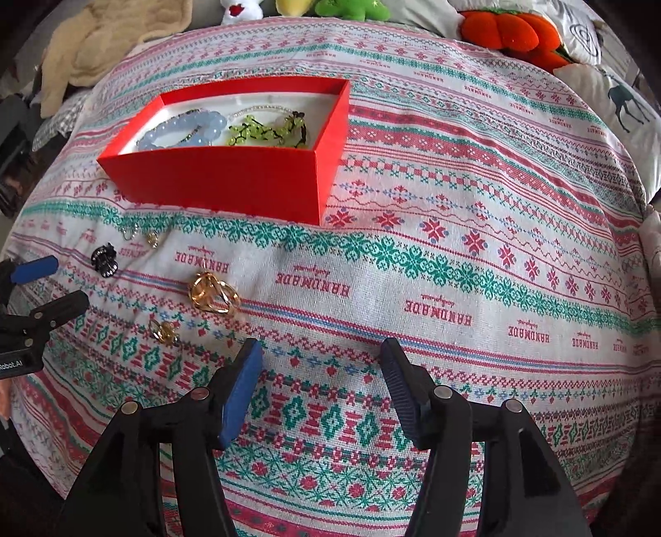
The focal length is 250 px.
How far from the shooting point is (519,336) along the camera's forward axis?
121mm

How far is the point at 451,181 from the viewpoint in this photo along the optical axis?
16.3cm

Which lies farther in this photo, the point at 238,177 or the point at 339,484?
the point at 238,177

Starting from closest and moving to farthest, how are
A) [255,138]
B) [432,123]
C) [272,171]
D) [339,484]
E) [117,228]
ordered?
[339,484] → [272,171] → [255,138] → [117,228] → [432,123]

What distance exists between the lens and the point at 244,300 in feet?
0.444

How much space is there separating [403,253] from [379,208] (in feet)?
0.121

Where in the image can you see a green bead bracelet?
(269, 130)

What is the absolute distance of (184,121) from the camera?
5.95 inches

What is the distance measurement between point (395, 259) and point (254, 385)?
0.096 m

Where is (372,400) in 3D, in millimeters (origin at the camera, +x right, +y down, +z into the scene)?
(24, 59, 113)

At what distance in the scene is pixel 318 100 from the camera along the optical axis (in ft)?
0.481

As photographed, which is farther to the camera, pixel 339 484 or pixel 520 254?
pixel 520 254

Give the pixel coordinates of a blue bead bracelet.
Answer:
(182, 130)

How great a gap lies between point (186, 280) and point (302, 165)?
96 millimetres

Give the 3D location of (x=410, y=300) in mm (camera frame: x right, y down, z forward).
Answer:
(47, 12, 131)

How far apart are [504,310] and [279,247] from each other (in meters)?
0.142

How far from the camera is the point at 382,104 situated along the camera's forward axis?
19.4cm

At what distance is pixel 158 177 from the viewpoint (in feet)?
0.441

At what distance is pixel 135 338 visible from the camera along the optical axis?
123mm
